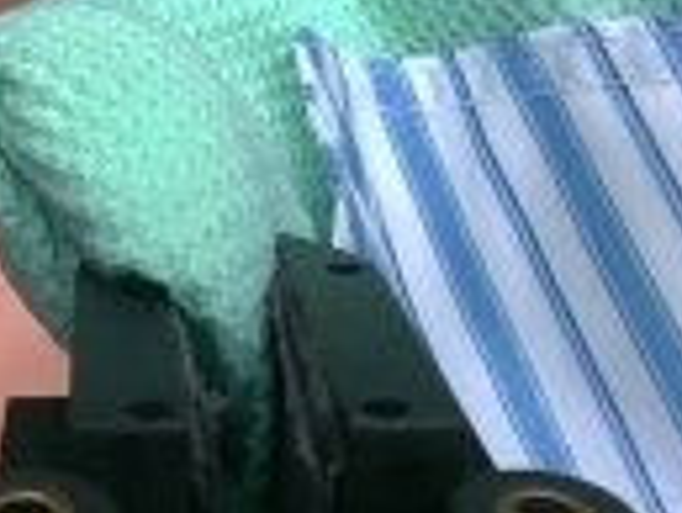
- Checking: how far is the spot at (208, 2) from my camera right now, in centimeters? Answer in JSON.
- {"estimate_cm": 12.2}
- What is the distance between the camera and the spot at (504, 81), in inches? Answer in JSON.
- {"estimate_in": 4.9}
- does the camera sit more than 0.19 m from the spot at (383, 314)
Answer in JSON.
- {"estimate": false}
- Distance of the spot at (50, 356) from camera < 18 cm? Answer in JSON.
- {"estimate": false}
